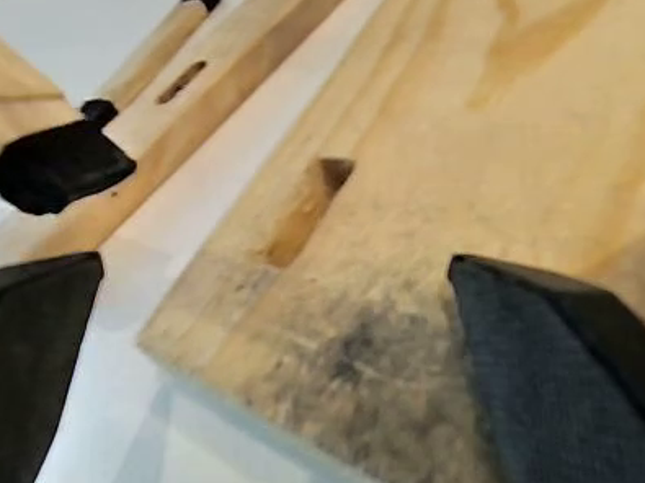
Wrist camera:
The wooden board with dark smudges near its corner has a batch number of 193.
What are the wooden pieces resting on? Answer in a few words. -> A white surface
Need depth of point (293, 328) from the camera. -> 11.5 centimetres
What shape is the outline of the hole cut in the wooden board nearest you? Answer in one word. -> Rectangular
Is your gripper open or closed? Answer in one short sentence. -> Your gripper is open.
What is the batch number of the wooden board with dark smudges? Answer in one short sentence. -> Its batch number is 193.
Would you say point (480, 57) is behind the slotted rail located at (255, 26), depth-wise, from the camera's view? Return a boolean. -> false
